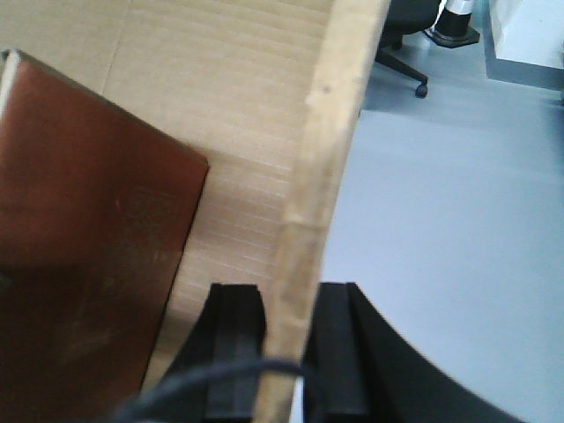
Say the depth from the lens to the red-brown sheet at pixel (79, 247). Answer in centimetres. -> about 16.4 centimetres
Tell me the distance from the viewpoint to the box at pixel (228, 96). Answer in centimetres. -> about 26.0 centimetres
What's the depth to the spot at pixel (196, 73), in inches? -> about 10.4 inches
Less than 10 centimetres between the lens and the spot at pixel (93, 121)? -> no
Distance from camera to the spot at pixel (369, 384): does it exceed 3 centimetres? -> yes
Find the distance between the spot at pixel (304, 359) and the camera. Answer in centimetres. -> about 8.4 centimetres
